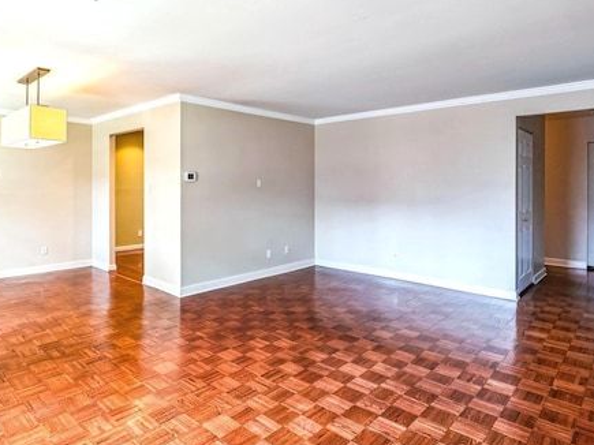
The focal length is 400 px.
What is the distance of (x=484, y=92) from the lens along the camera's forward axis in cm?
482

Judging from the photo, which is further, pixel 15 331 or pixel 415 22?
pixel 15 331

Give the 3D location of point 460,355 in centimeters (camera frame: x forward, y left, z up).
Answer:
(342, -125, -102)

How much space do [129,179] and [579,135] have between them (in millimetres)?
7772

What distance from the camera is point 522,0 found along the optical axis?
8.09 feet

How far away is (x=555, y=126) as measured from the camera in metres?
7.05

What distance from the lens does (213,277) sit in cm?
511

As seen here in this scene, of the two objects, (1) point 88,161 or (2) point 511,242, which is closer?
(2) point 511,242

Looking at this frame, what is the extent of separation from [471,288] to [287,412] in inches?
143

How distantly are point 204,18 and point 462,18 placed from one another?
1.67 meters

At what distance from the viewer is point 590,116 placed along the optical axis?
22.0 feet

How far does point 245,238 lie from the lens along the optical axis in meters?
5.52

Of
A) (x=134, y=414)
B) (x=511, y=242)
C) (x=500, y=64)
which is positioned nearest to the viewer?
(x=134, y=414)

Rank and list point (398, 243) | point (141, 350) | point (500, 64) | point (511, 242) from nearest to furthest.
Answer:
point (141, 350)
point (500, 64)
point (511, 242)
point (398, 243)

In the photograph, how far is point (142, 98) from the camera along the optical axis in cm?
469

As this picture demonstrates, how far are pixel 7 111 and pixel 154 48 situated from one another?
3.65 m

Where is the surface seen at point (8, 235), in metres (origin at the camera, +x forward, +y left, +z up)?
(5.25, 4.11, -0.19)

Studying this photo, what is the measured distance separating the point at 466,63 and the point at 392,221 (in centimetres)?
266

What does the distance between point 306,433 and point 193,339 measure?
154 centimetres

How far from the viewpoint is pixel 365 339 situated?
144 inches

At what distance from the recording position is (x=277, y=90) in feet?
14.7

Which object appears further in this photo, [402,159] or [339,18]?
[402,159]

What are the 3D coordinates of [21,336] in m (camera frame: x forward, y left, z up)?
(3.31, 2.43, -1.00)
